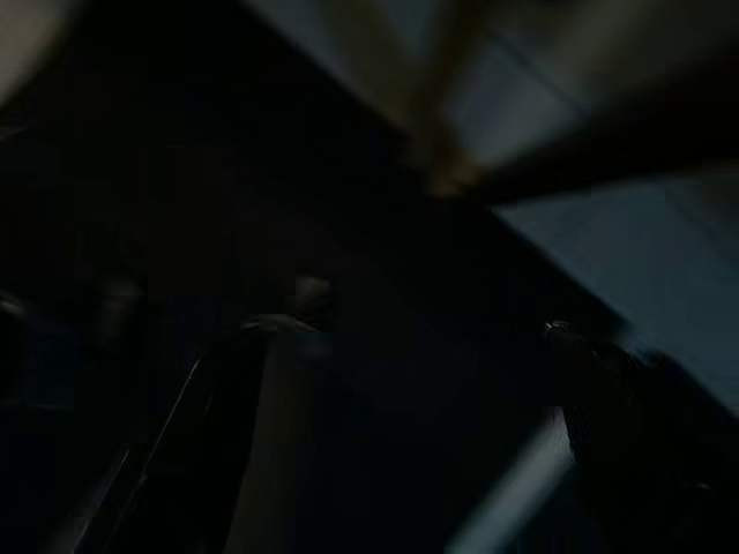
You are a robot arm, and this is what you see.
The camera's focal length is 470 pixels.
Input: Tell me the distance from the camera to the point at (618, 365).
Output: Relative to the camera, the point at (618, 365) sits at a depth of 0.086 m.
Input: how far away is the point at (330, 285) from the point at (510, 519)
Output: The direct distance between the point at (510, 519) and the point at (330, 285) works out to 0.431 m.
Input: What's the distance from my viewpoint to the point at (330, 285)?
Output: The depth of the point at (330, 285) is 0.654 m.
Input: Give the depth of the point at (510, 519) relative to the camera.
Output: The point at (510, 519) lies at roughly 0.678 m from the camera.
